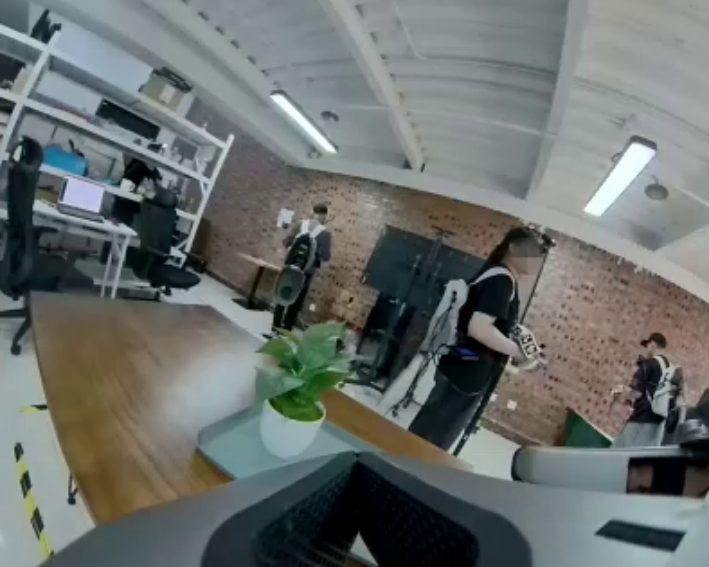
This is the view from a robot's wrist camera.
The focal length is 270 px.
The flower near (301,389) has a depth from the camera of 1.2 feet.
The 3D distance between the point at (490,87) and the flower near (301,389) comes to 9.0 feet.
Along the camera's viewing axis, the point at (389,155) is 13.2 feet out.
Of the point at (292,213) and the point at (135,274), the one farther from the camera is the point at (292,213).
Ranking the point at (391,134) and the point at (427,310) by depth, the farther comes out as the point at (391,134).
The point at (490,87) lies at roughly 6.4 feet from the camera.
